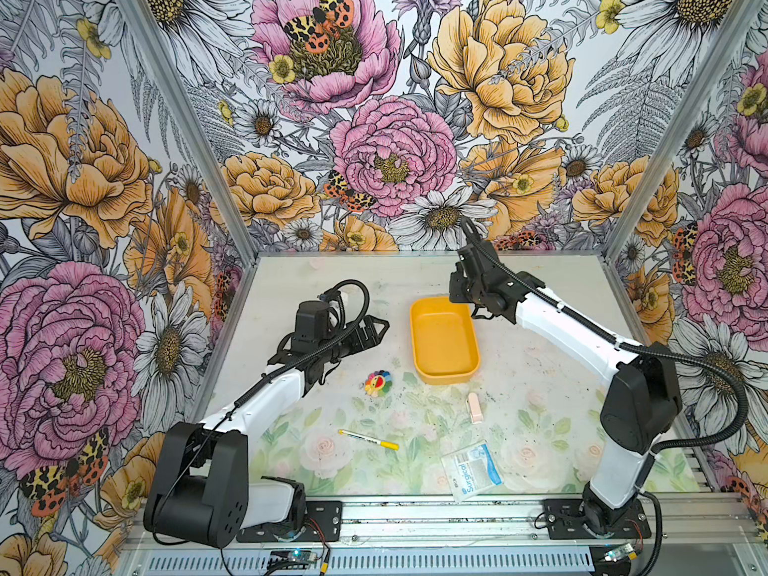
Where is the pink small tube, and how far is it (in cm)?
(474, 407), 88.1 cm
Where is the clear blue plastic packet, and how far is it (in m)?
(470, 470), 0.812 m
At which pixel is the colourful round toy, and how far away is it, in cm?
(378, 384), 92.9 cm
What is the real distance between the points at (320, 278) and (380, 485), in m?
0.624
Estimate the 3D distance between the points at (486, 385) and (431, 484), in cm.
26.8
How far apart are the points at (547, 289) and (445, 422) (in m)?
0.439
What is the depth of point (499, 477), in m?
0.803
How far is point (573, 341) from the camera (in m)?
0.542
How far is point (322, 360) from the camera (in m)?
0.684
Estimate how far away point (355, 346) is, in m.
0.783
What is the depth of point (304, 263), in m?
1.229
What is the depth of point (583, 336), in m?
0.530
